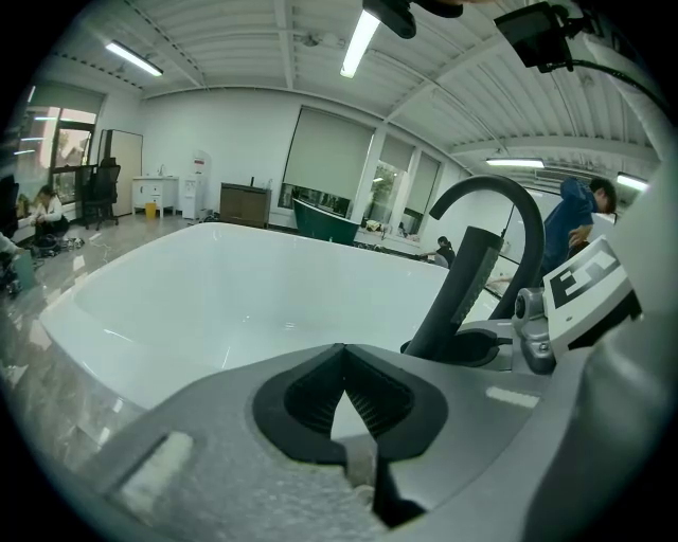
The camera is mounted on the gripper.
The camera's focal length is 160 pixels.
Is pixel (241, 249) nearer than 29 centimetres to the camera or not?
No.

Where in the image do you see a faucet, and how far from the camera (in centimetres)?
(483, 183), 16 centimetres

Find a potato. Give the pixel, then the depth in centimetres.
The camera can't see the potato from here.

